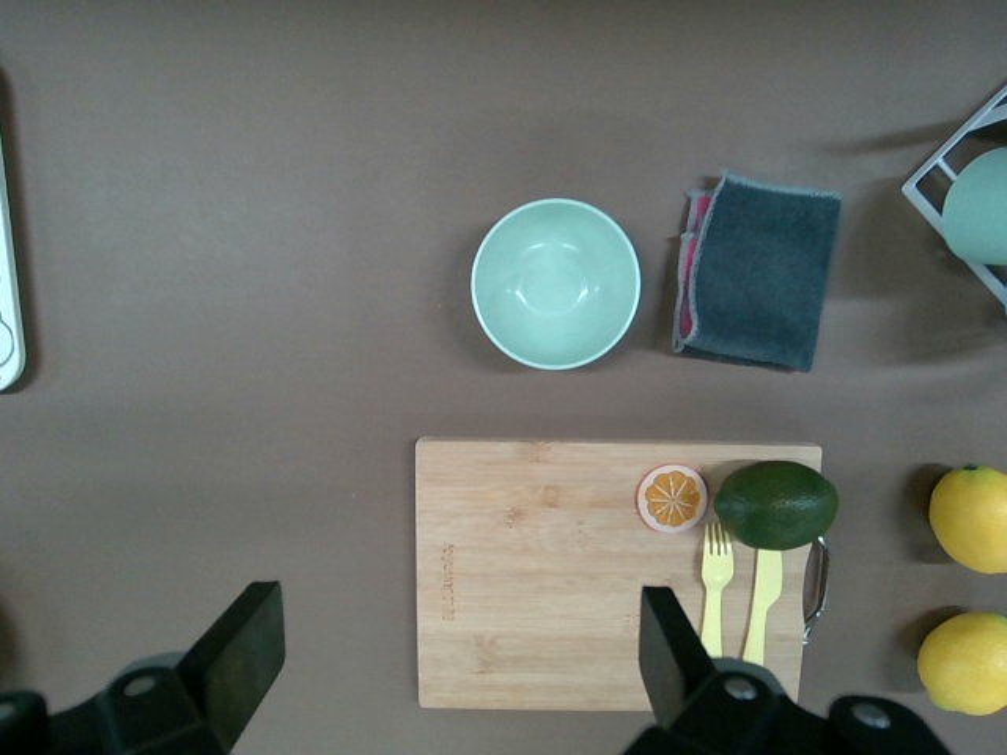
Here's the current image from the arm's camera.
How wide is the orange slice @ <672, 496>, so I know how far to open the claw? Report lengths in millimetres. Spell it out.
Fifty-seven millimetres.
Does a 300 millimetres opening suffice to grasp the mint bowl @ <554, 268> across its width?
Yes.
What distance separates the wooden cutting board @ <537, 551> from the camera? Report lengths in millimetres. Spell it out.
Five hundred two millimetres.
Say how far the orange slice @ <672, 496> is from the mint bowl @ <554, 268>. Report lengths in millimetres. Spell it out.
Two hundred five millimetres.
